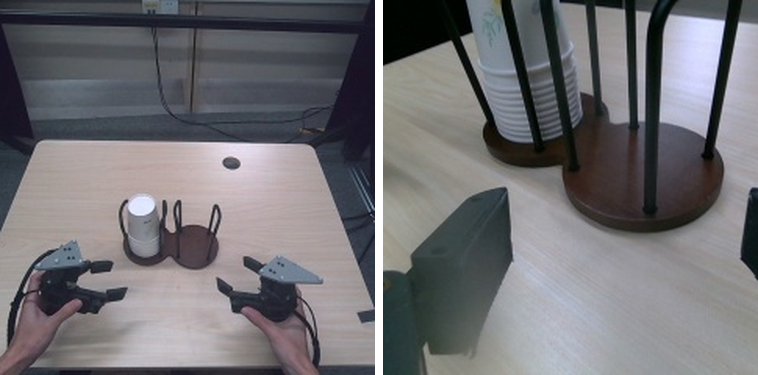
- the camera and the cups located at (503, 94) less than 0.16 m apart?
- No
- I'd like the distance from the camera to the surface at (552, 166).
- 0.258 m
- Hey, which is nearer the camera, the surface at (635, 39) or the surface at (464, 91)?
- The surface at (635, 39)
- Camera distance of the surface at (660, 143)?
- 0.242 m
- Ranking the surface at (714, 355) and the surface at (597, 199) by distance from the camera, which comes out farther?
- The surface at (597, 199)
